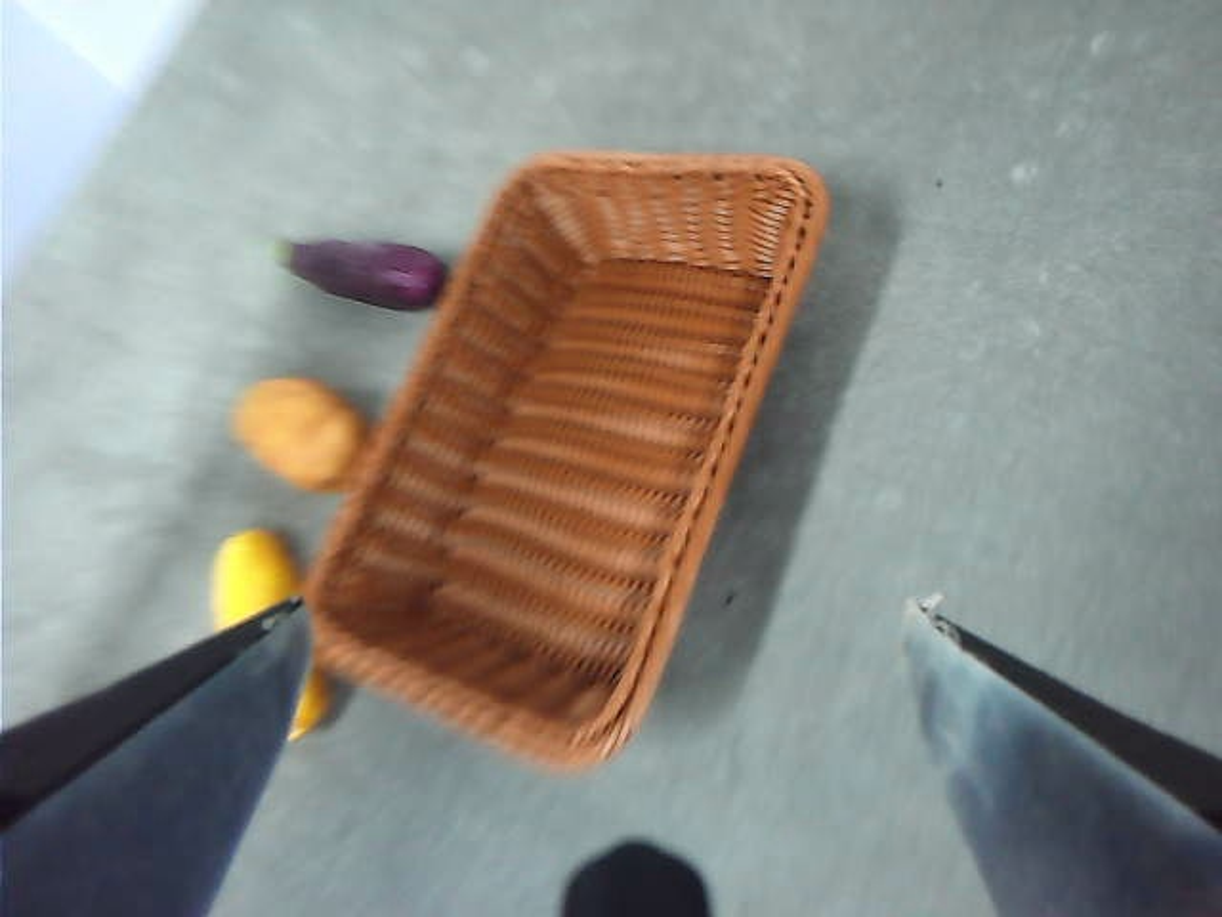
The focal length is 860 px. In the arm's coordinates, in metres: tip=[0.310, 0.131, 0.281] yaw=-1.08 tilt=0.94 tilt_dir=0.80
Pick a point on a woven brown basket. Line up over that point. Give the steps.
Woven brown basket: pixel (503, 577)
Spot straight below the gripper: (866, 819)
Gap right in the image ~ -0.169 m
Gap up in the image ~ 0.121 m
Image right, in the arm's axes = (cos(yaw), sin(yaw)) = (cos(-1.08), sin(-1.08)) = (0.471, -0.882)
Image up, in the arm's axes = (-sin(yaw), cos(yaw)) = (0.882, 0.471)
Move = gap right * image right + gap up * image up = -0.169 * (0.471, -0.882) + 0.121 * (0.882, 0.471) = (0.027, 0.206) m
Goal = tip + move = (0.310, 0.131) + (0.027, 0.206) = (0.337, 0.337) m
Distance to move = sqrt(0.027**2 + 0.206**2) = 0.208 m
Already lined up (within 0.02 m)? 0.208 >= 0.02, so no
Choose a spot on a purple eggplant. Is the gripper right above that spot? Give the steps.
Purple eggplant: pixel (388, 276)
Spot straight below the gripper: (866, 819)
Gap right in the image ~ -0.242 m
Gap up in the image ~ 0.313 m
Image right, in the arm's axes = (cos(yaw), sin(yaw)) = (cos(-1.08), sin(-1.08)) = (0.471, -0.882)
Image up, in the arm's axes = (-sin(yaw), cos(yaw)) = (0.882, 0.471)
Move = gap right * image right + gap up * image up = -0.242 * (0.471, -0.882) + 0.313 * (0.882, 0.471) = (0.162, 0.361) m
Goal = tip + move = (0.310, 0.131) + (0.162, 0.361) = (0.472, 0.492) m
Distance to move = sqrt(0.162**2 + 0.361**2) = 0.396 m
Lined up (within 0.02 m)? 0.396 >= 0.02, so no
